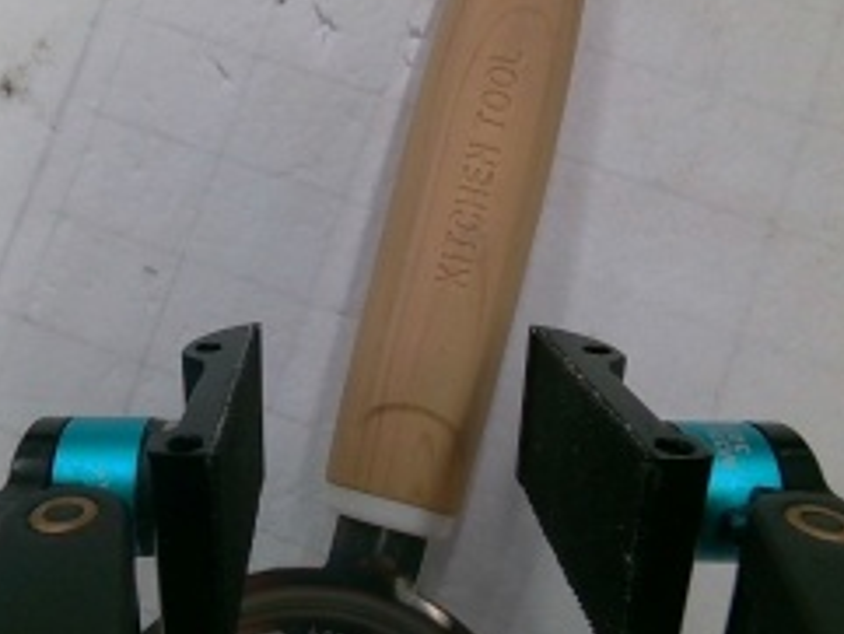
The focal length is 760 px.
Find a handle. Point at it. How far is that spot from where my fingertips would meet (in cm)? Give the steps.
Where the fingertips would meet: pixel (387, 400), depth ~ 11.4 cm
Handle: pixel (495, 85), depth ~ 11.7 cm
Ahead = object depth - fingertip depth = 11.7 - 11.4 = 0.3 cm
Right of the fingertips ~ 1.7 cm
Down from the fingertips ~ -4.8 cm
Total distance = sqrt(ahead**2 + right**2 + down**2) = sqrt(0.3**2 + 1.7**2 + (-4.8)**2) = 5.1 cm
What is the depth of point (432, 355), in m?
0.11
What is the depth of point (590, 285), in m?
0.13
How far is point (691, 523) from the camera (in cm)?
6.8
